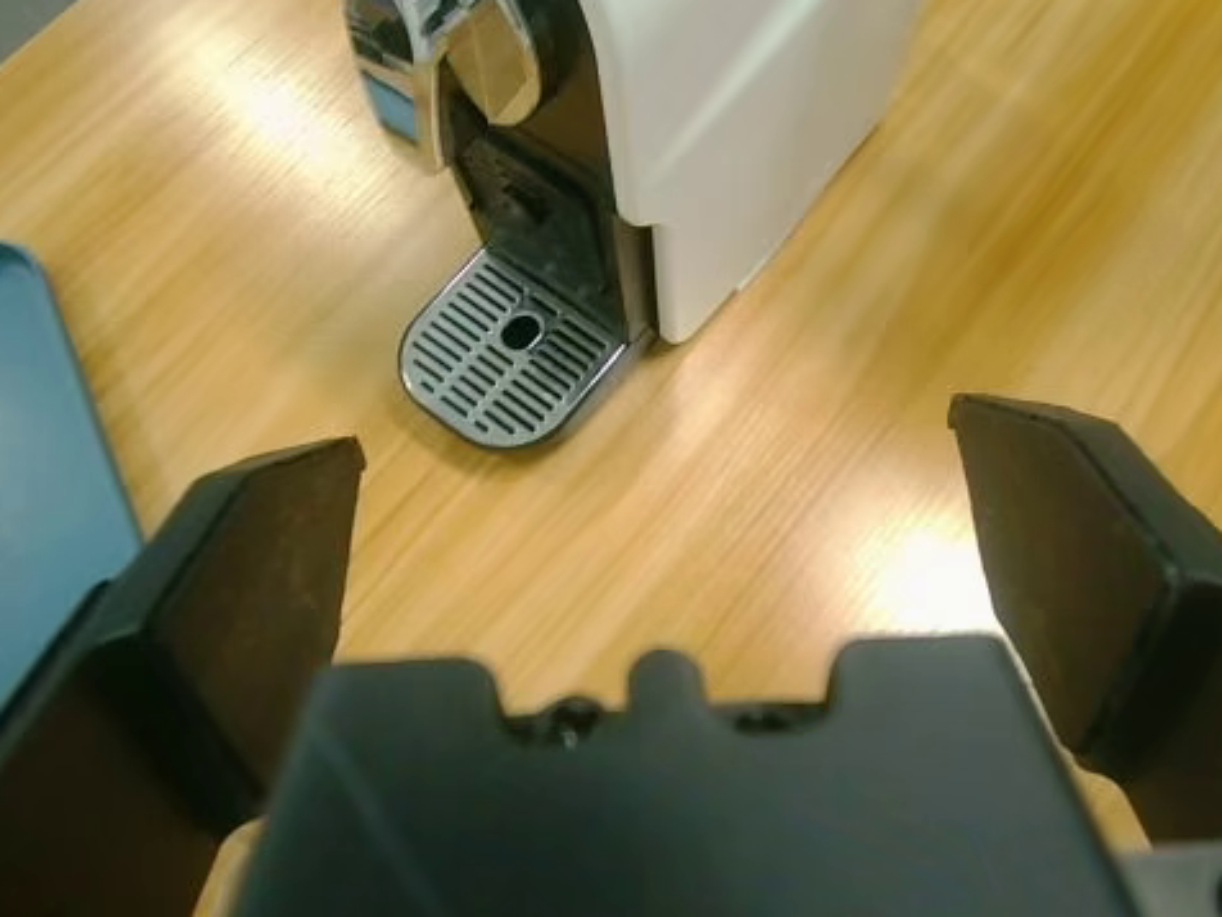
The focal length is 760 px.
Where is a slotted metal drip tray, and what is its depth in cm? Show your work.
Location: (504, 360)
Opposite edges: (425, 308), (576, 409)
Apparent size = √((576 - 425)² + (409 - 308)²) = 182 px
Actual size ≈ 8.3 cm
Distance from the camera = focal length · actual size / apparent size = 760 · 8.3 / 182 = 34.7 cm
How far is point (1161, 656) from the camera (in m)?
0.08
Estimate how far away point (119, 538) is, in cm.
33.1
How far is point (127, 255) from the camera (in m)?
0.38
